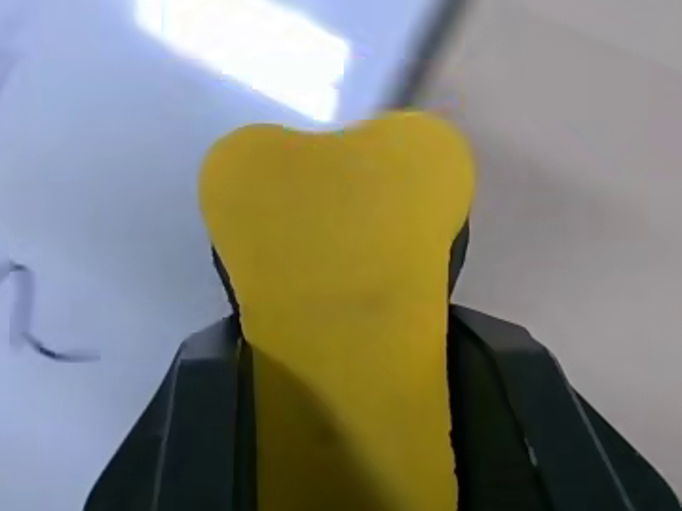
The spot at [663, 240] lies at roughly 18.3 cm from the camera.
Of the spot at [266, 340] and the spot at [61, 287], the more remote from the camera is the spot at [61, 287].
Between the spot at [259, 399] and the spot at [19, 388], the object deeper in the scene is the spot at [19, 388].
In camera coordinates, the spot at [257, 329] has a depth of 8.5 cm.
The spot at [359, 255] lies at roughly 8.7 cm from the camera.
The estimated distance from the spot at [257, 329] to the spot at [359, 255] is 1.5 cm.
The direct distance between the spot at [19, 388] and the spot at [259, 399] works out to 14.5 cm.
